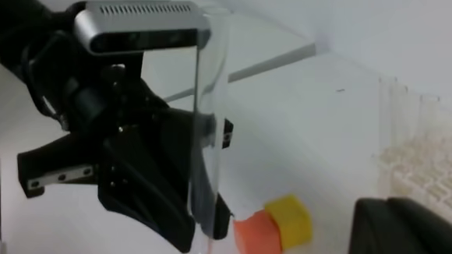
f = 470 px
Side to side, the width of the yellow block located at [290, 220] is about 3.4 centimetres.
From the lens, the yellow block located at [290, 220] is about 46.6 centimetres away.
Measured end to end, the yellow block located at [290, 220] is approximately 5.1 centimetres.
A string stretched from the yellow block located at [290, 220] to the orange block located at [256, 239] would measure 3.8 centimetres.
